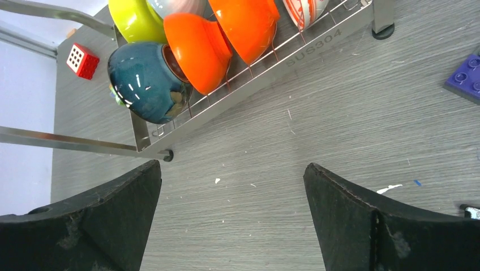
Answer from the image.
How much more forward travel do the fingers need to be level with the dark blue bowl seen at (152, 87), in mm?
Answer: ~163 mm.
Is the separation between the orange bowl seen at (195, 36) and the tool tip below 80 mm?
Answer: No.
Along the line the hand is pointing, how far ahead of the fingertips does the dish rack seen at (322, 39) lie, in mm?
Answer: ~160 mm.
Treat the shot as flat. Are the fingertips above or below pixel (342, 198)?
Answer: Above.
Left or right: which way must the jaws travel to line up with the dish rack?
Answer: Right.
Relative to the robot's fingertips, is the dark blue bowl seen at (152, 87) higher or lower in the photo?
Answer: Higher.
